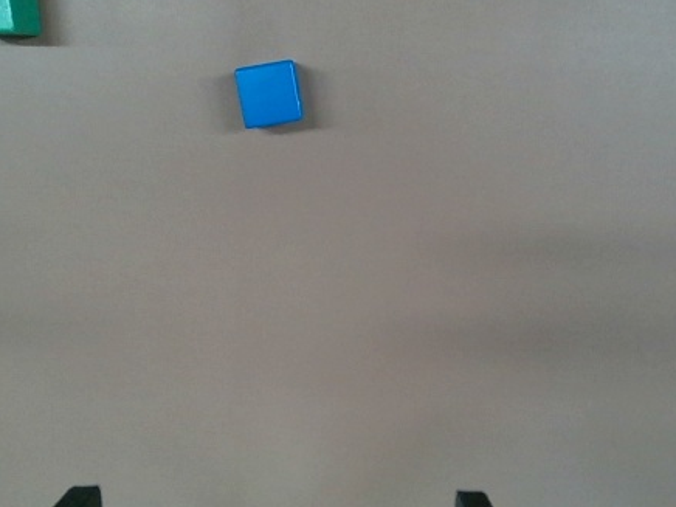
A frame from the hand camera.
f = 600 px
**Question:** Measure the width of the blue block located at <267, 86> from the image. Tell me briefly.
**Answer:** I'd put it at 5.0 cm.

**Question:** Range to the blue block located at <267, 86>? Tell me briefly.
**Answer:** Somewhere near 50.3 cm.

